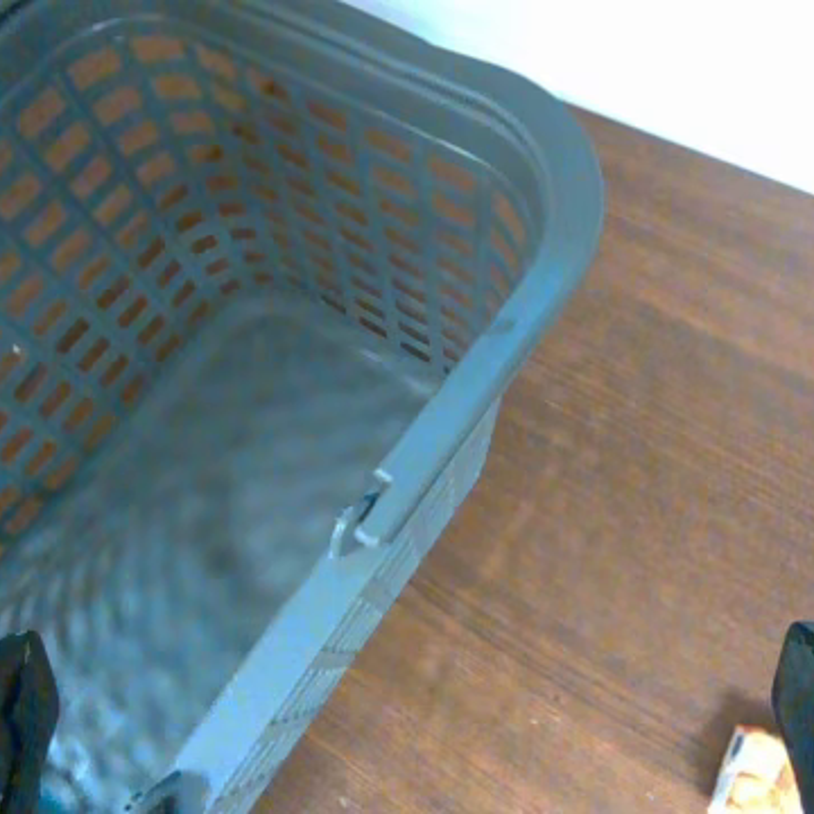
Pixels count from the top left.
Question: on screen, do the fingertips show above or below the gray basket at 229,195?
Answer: Below.

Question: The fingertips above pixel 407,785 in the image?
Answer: Yes.

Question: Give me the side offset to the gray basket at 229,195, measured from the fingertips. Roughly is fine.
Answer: Left: 0.12 m.

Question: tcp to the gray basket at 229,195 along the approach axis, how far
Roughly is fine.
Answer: ~0.40 m.

